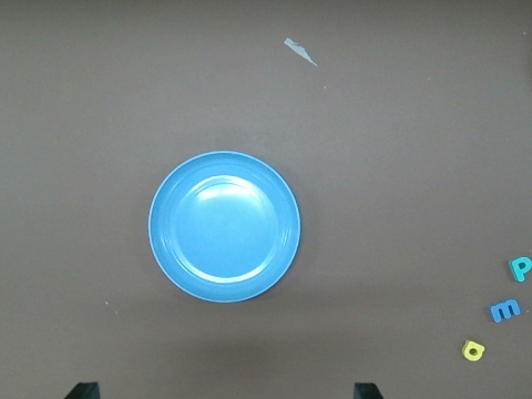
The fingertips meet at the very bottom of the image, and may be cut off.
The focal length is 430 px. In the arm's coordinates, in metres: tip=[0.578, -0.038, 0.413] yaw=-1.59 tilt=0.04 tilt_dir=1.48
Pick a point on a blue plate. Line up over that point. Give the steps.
Blue plate: pixel (226, 226)
Going straight down, the gripper lands at: (258, 249)
Error right in the picture ≈ -0.043 m
Error up in the picture ≈ 0.032 m
Picture right, in the arm's axes = (cos(yaw), sin(yaw)) = (cos(-1.59), sin(-1.59)) = (-0.019, -1.000)
Picture up, in the arm's axes = (-sin(yaw), cos(yaw)) = (1.000, -0.019)
Move = error right · picture right + error up · picture up = -0.043 · (-0.019, -1.000) + 0.032 · (1.000, -0.019) = (0.033, 0.042) m
Target = tip + move = (0.578, -0.038) + (0.033, 0.042) = (0.611, 0.004) m
Distance to move = √(0.033² + 0.042²) = 0.053 m
Lined up before moving (within 0.02 m)? 0.053 ≥ 0.02, so no
